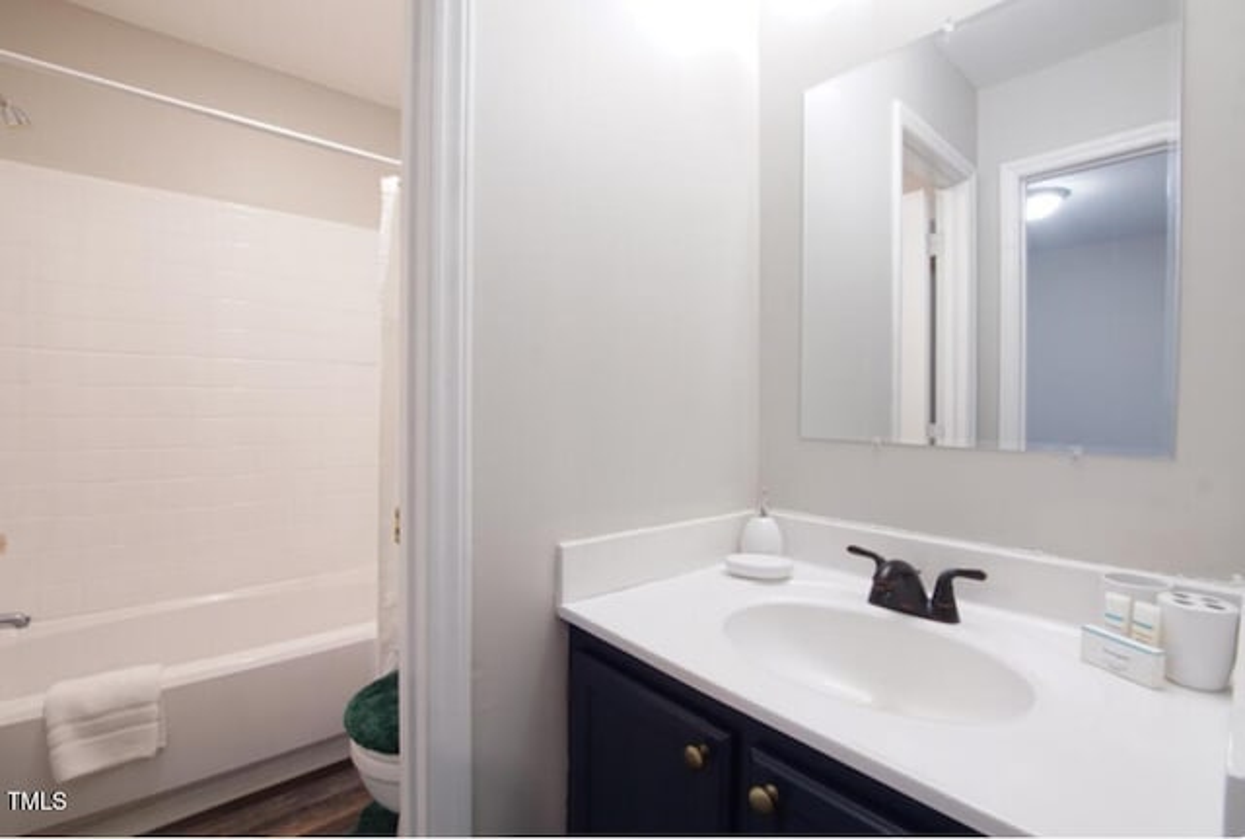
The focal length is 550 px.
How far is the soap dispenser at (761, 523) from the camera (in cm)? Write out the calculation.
Endpoints: (765, 494), (765, 555)
Actual span ≈ 14.0 cm
Apparent span = 555 − 494 = 61 px
Depth = focal length × actual span / apparent span = 550 × 14.0 / 61 = 126.2 cm
